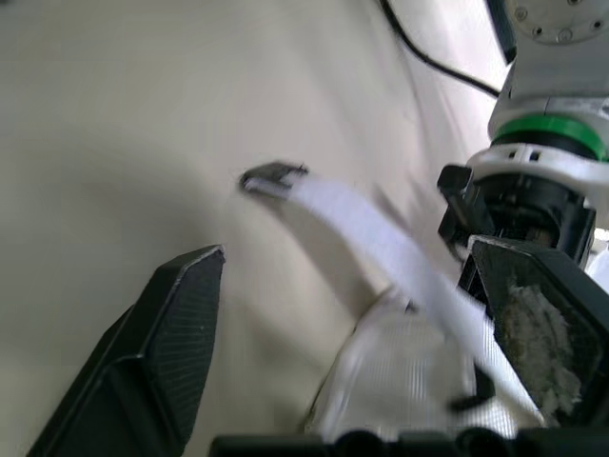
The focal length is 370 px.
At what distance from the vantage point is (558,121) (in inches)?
6.25

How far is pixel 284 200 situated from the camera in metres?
0.12

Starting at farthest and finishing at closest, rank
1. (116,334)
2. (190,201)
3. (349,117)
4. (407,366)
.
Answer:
1. (349,117)
2. (407,366)
3. (190,201)
4. (116,334)

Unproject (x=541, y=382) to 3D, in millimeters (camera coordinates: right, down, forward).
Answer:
(46, 30, 72)

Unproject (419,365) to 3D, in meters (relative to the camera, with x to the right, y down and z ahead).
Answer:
(0.036, 0.043, 0.120)

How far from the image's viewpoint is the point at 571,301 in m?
0.06

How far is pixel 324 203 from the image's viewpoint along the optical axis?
4.41 inches

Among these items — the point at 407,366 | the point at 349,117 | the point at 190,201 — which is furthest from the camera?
the point at 349,117

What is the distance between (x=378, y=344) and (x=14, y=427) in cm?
10.1

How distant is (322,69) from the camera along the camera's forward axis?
5.72 inches

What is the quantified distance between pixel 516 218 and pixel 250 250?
0.11 m

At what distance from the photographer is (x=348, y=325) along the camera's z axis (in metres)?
0.13

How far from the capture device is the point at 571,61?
6.33 inches

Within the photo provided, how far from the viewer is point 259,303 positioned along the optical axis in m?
0.11

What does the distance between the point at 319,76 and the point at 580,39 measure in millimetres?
114

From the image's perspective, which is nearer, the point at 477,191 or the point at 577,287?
the point at 577,287

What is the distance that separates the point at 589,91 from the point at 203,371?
188 mm

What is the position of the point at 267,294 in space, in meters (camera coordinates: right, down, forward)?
(-0.011, 0.018, 0.108)

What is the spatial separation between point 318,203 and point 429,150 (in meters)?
0.13

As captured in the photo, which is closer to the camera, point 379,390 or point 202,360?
point 202,360

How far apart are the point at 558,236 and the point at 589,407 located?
0.10 meters

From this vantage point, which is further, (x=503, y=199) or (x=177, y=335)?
(x=503, y=199)

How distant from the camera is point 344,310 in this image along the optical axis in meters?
0.13
